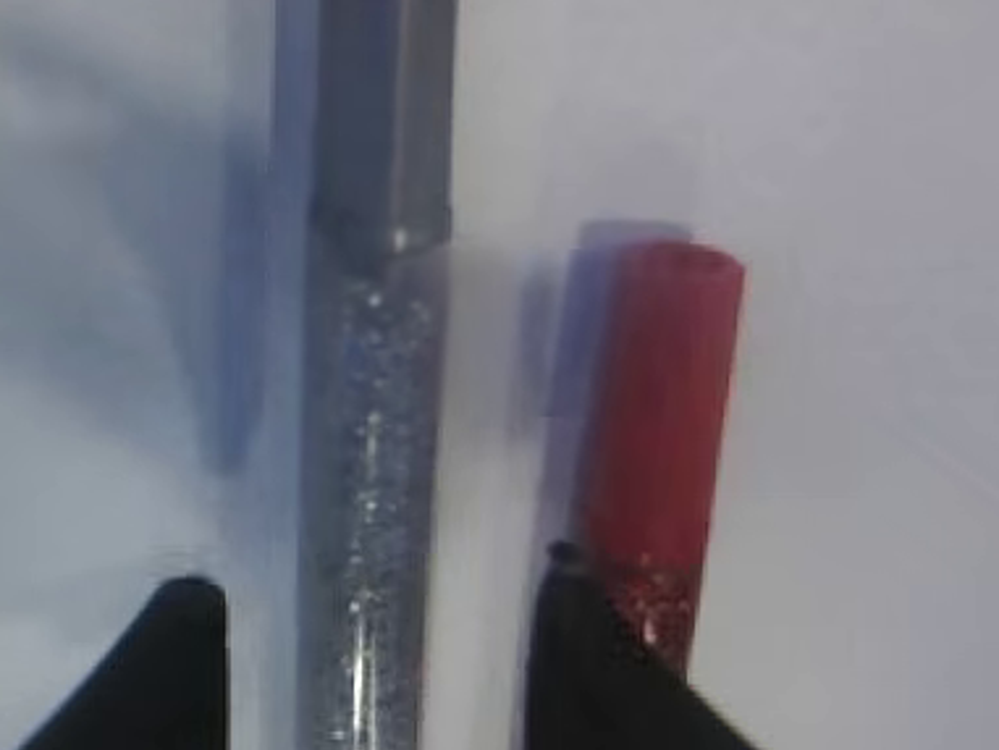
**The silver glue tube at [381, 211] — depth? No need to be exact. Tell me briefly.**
0.12 meters from the camera.

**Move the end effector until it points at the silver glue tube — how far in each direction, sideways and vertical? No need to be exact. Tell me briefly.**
Shift 0.00 meters to the right and 0.04 meters up.

